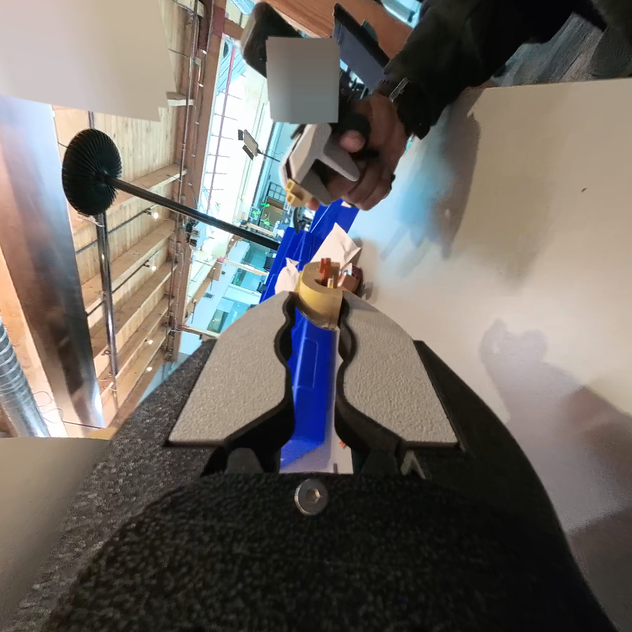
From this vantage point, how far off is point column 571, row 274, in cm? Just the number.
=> 12.6
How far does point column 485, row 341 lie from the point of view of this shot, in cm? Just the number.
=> 15.8
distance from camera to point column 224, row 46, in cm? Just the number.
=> 472.5
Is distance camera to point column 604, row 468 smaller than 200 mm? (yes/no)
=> Yes.
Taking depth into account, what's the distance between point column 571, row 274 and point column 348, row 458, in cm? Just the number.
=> 22.9
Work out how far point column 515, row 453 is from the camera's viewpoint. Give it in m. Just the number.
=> 0.060
